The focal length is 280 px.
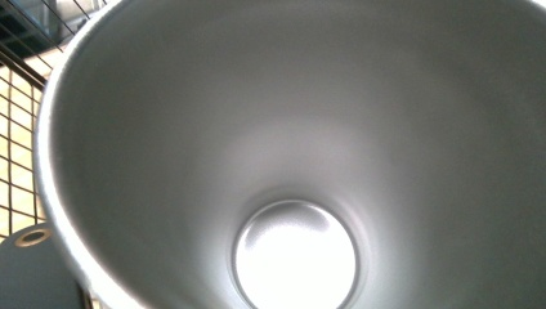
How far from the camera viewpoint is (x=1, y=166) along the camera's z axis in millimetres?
239

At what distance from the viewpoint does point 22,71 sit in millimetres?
164
